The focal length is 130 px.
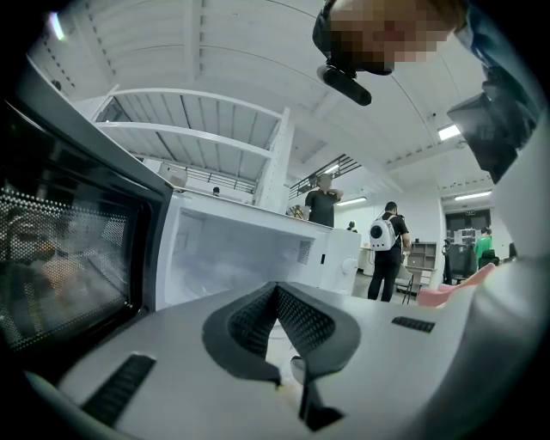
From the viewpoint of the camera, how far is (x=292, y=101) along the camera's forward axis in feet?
5.091

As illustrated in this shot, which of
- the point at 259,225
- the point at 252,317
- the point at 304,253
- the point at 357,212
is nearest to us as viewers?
the point at 252,317

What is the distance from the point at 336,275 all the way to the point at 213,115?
148.6 cm

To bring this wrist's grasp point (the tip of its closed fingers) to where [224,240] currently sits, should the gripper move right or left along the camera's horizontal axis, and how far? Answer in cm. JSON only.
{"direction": "left", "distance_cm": 19.2}

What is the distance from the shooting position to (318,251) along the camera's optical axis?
0.276 m

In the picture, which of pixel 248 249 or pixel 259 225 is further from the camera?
pixel 248 249

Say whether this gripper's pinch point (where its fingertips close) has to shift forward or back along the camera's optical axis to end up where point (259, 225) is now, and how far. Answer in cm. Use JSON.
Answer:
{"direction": "forward", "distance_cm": 12.4}

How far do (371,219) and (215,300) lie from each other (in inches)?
175.97

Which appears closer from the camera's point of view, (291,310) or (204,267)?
(291,310)

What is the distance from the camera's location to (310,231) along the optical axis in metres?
0.269

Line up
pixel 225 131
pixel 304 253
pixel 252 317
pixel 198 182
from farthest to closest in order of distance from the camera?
pixel 198 182
pixel 225 131
pixel 304 253
pixel 252 317

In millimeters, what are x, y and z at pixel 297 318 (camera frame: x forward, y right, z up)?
(75, 15, -67)

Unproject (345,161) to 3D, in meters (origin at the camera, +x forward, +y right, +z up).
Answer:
(3.544, 2.149, 1.842)

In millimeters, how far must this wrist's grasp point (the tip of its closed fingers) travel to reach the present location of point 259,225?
137

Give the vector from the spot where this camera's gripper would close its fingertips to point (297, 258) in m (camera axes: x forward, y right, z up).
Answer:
(0.211, 0.048, -0.043)

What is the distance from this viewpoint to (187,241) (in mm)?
351

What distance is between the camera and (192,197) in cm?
19.6

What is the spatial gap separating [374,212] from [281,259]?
166.30 inches

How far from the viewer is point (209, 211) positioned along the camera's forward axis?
20.5 centimetres

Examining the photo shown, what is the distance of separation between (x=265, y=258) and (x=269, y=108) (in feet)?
6.359

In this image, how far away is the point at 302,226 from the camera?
0.865 feet

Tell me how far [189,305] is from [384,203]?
448.9 centimetres

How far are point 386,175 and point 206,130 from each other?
3.369 m

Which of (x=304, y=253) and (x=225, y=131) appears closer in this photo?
(x=304, y=253)

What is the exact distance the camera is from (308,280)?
0.262m

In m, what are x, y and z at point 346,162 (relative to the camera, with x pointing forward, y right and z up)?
(3.465, 2.154, 1.750)

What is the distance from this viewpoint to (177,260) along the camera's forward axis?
0.286 m
